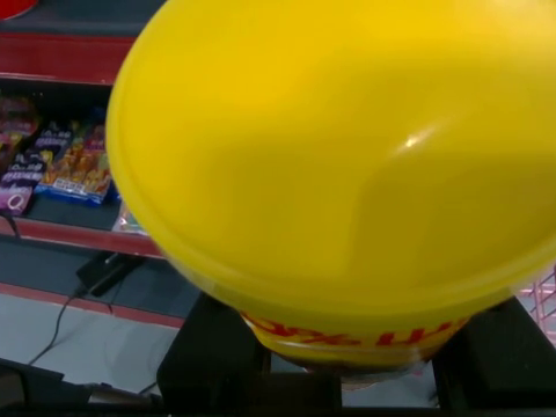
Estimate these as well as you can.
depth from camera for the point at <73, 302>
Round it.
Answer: Maybe 117 centimetres.
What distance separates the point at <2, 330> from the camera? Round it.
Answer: The camera is 124 centimetres from the point at <2, 330>.
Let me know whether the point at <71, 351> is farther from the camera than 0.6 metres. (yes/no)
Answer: yes
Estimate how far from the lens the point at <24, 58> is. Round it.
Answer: About 38 centimetres.
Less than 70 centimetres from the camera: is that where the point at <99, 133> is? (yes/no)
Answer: no
